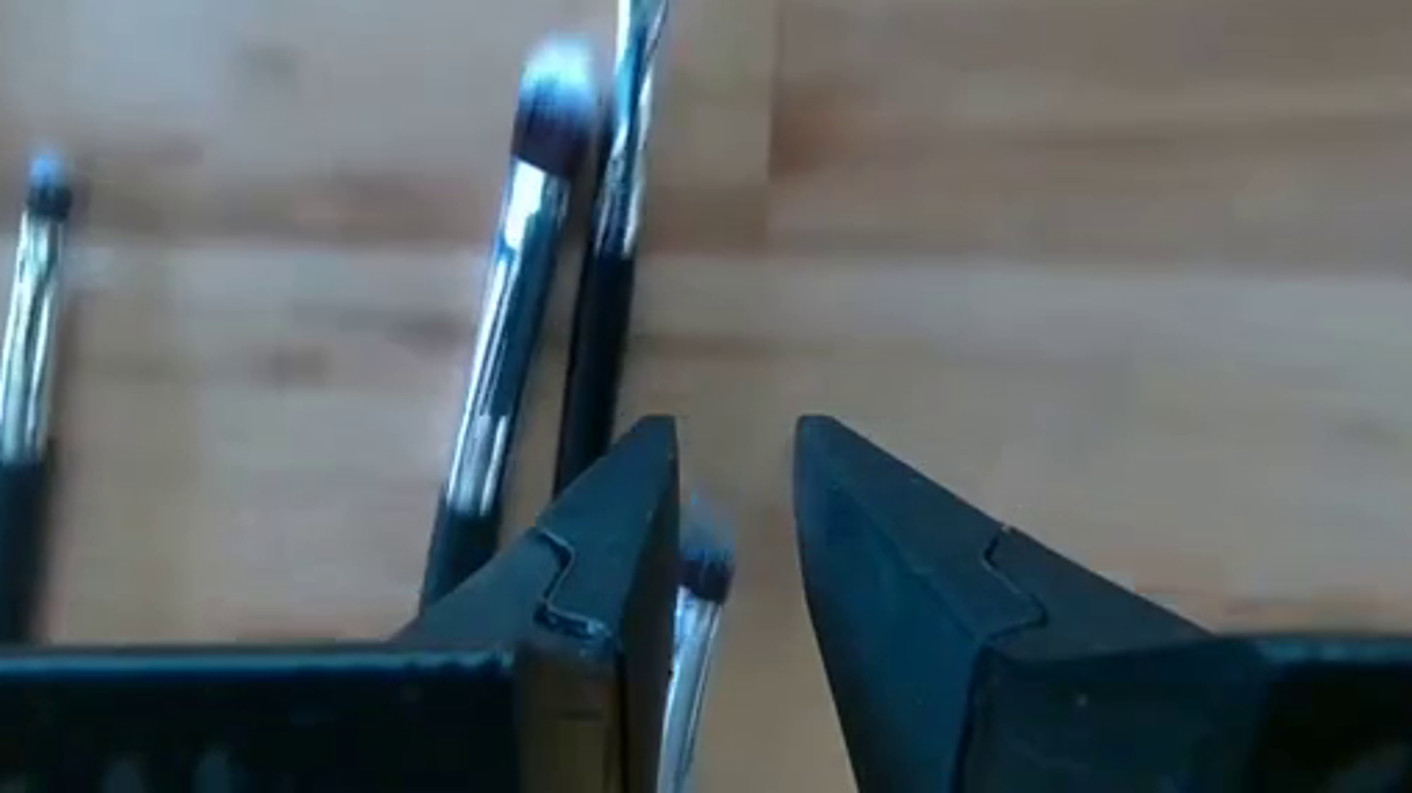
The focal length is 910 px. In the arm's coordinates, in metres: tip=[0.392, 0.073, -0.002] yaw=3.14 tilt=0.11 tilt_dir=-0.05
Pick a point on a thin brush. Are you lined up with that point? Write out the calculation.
Thin brush: pixel (9, 589)
Going straight down, the gripper lands at: (752, 419)
Error right in the image: about -0.106 m
Error up in the image: about -0.030 m
Image right, in the arm's axes = (cos(yaw), sin(yaw)) = (cos(3.14), sin(3.14)) = (-1.000, 0.002)
Image up, in the arm's axes = (-sin(yaw), cos(yaw)) = (-0.002, -1.000)
Move = error right * image right + error up * image up = -0.106 * (-1.000, 0.002) + (-0.030) * (-0.002, -1.000) = (0.106, 0.030) m
New position = tip + move = (0.392, 0.073) + (0.106, 0.030) = (0.498, 0.103) m
Length of the move = sqrt(0.106^2 + 0.030^2) = 0.110 m
Lined up (within 0.02 m)? 0.110 >= 0.02, so no
